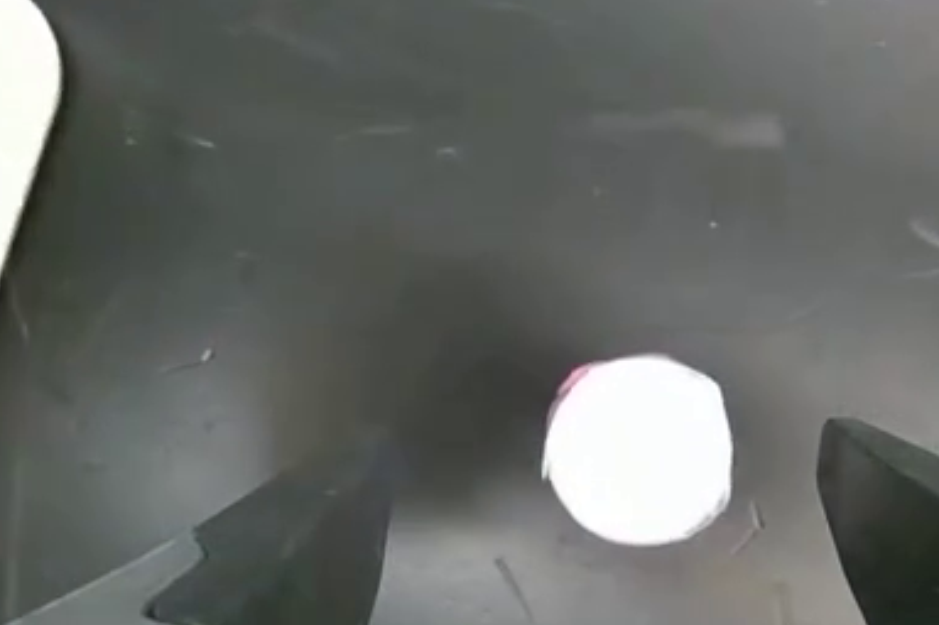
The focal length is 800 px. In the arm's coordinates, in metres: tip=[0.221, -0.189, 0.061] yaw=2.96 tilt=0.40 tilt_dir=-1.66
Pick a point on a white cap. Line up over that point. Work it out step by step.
White cap: at (636, 454)
Going straight down, the gripper lands at: (624, 465)
Error right in the picture ≈ 0.002 m
Error up in the picture ≈ 0.002 m
Picture right, in the arm's axes = (cos(yaw), sin(yaw)) = (cos(2.96), sin(2.96)) = (-0.984, 0.181)
Picture up, in the arm's axes = (-sin(yaw), cos(yaw)) = (-0.181, -0.984)
Move = error right × picture right + error up × picture up = 0.002 × (-0.984, 0.181) + 0.002 × (-0.181, -0.984) = (-0.002, -0.002) m
Target = tip + move = (0.221, -0.189) + (-0.002, -0.002) = (0.219, -0.191) m
Length of the move = √((-0.002)² + (-0.002)²) = 0.003 m
Lined up before the move (within 0.02 m)? 0.003 < 0.02, so yes
